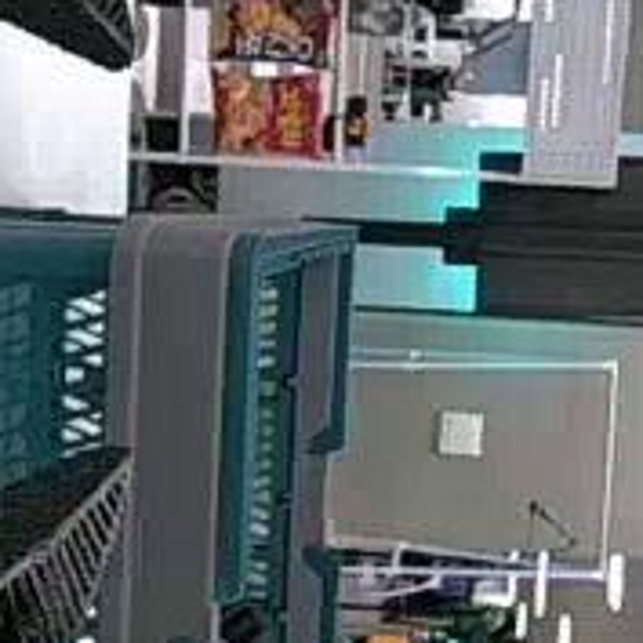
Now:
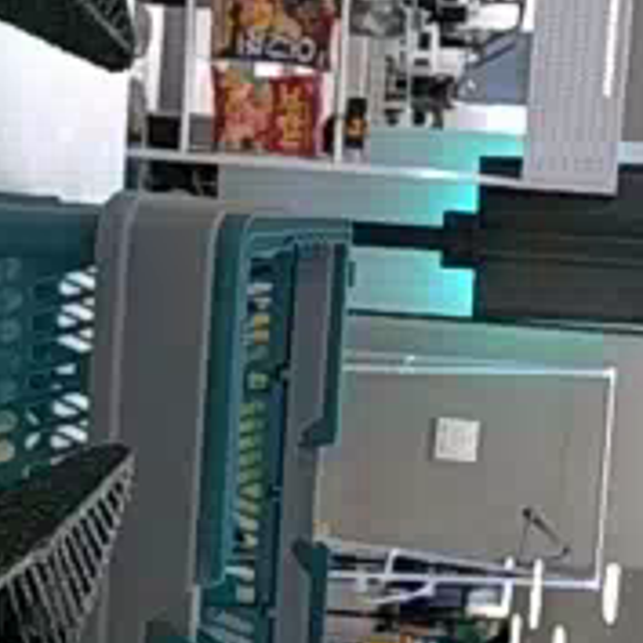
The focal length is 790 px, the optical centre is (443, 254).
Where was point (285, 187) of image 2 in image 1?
[285, 186]
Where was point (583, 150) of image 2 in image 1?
[583, 145]
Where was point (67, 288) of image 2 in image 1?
[76, 313]
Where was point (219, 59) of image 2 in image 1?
[219, 60]
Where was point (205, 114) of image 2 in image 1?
[204, 114]
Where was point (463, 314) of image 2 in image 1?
[466, 308]
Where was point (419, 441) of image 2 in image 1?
[424, 436]
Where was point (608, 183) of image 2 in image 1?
[608, 177]
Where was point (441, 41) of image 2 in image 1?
[438, 33]
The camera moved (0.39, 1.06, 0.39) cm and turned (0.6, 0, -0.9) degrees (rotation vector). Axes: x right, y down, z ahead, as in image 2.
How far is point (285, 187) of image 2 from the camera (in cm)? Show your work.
Match in image 1: (285, 186)
Lens distortion: small
With the camera's turn undone = (285, 186) rotated by (-0.6, 0, 0.9) degrees = (286, 192)
Shift in y = 192 - 187 = 5 px, too small to triangulate
Depth: about 239.6 cm
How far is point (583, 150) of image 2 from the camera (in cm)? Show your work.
Match in image 1: (583, 145)
Lens distortion: small
With the camera's turn undone = (583, 145) rotated by (-0.6, 0, 0.9) degrees = (584, 156)
Shift in y = 156 - 150 = 6 px, too small to triangulate
Depth: about 162.4 cm
